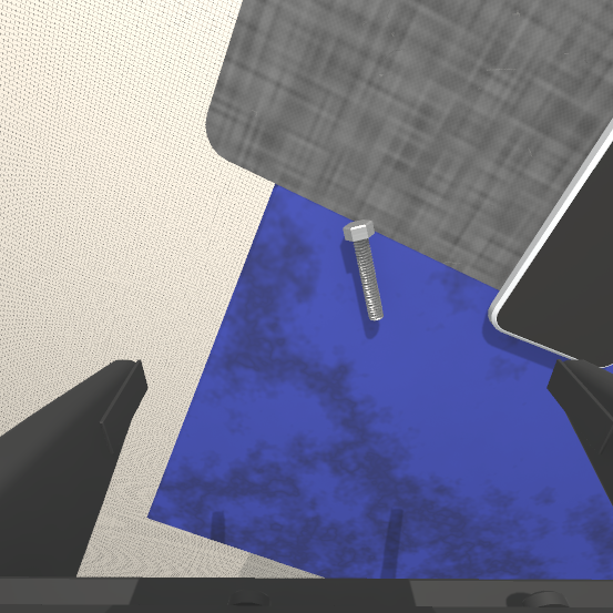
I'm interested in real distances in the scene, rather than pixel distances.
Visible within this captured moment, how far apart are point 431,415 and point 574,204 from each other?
135 mm

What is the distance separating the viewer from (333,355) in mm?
231

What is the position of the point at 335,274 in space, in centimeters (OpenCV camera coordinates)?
(1.5, -1.7, 21.0)

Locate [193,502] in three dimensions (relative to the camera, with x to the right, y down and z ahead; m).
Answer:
(-0.081, 0.140, 0.288)

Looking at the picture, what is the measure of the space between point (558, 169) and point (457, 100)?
0.06 metres

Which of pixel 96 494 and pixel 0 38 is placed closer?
pixel 96 494

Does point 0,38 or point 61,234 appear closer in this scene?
point 0,38

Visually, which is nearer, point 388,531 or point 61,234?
point 388,531

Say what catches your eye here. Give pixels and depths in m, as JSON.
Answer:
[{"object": "bolt", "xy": [365, 264], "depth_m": 0.197}]

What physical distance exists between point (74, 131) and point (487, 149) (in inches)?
40.83

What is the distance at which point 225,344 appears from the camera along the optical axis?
0.23 m

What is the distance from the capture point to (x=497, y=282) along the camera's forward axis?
20.7cm

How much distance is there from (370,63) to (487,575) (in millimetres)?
349

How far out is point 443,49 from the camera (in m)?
0.17

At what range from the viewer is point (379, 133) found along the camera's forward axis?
0.18 metres

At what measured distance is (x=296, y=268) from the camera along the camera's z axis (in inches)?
8.28

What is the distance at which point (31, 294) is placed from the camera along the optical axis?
3.686ft

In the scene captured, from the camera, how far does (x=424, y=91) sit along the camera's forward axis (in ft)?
0.57
